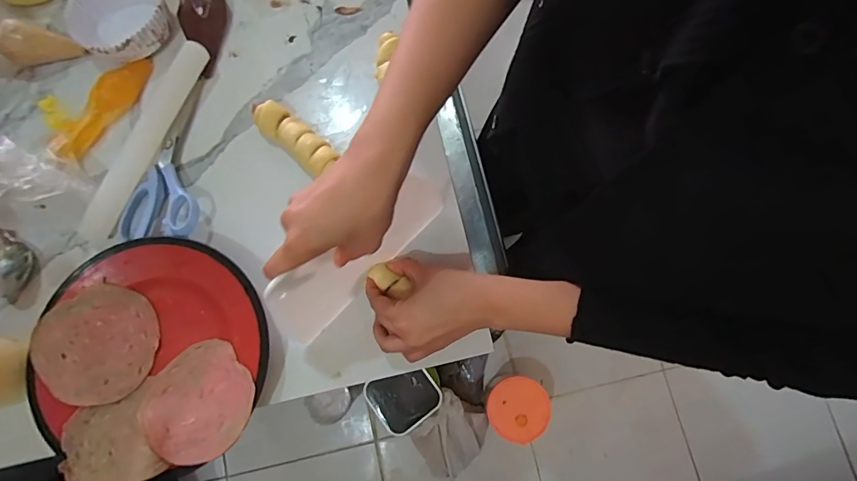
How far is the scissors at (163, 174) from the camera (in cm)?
45.4
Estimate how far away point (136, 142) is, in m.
0.44
